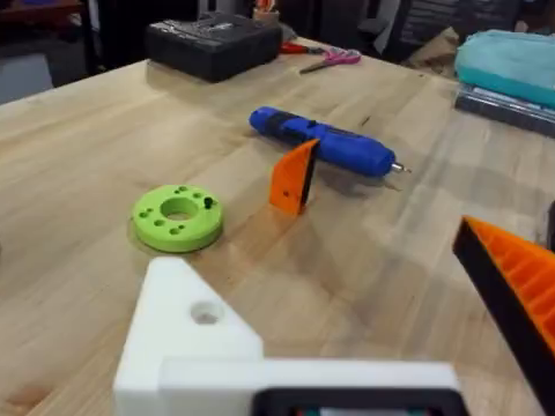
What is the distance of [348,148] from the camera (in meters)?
0.530

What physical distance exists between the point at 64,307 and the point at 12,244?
96 millimetres

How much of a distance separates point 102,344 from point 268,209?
0.222 m

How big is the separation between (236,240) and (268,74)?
477 mm

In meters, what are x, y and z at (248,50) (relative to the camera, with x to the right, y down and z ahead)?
(-0.054, -0.289, 0.772)

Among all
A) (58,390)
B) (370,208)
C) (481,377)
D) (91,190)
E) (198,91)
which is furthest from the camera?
(198,91)

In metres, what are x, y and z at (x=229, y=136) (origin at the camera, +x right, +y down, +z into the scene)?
(-0.067, -0.099, 0.585)

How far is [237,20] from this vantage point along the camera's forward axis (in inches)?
33.38

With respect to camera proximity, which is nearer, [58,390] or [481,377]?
[58,390]

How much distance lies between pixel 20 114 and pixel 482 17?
151.7cm

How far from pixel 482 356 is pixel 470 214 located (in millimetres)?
208

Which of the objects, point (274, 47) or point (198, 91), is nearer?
point (198, 91)

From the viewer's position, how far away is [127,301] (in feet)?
1.120

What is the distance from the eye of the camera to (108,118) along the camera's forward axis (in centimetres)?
58.3

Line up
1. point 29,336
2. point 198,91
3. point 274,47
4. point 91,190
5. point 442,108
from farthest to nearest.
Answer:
point 274,47
point 442,108
point 198,91
point 91,190
point 29,336

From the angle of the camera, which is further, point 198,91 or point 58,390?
point 198,91

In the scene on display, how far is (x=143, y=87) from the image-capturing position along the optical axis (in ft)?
2.230

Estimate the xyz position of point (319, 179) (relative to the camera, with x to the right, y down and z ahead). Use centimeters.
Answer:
(5.2, -3.5, 52.8)

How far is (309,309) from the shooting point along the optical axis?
1.187ft

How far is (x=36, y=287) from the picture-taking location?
0.339m

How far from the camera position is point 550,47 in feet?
2.403

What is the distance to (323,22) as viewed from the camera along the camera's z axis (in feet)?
5.696

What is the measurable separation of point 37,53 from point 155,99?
1056 mm
